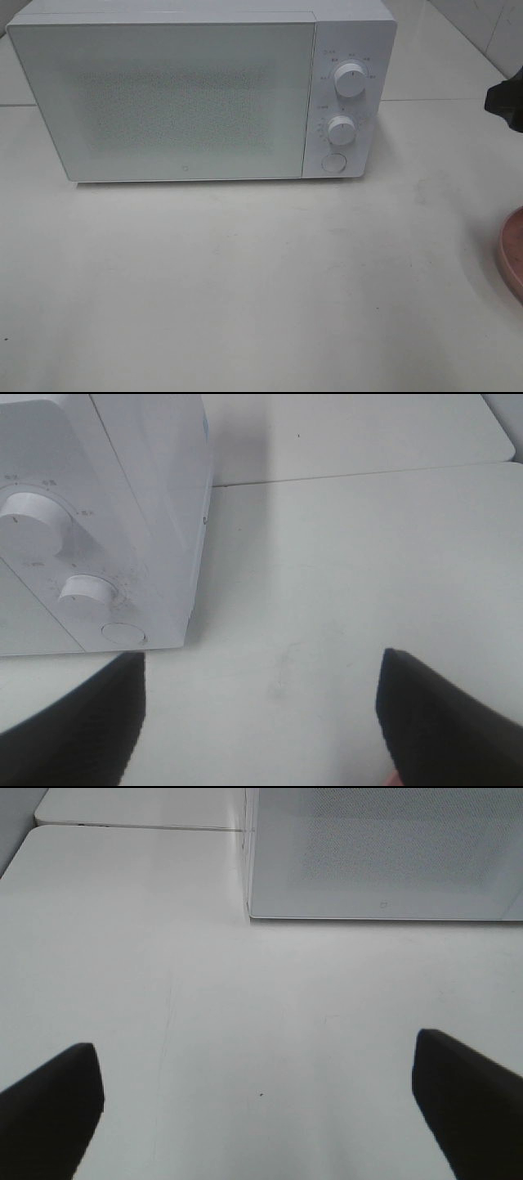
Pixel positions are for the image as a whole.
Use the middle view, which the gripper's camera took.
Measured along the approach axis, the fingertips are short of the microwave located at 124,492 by 15.6 cm.
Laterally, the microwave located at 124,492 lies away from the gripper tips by 8.2 cm left.
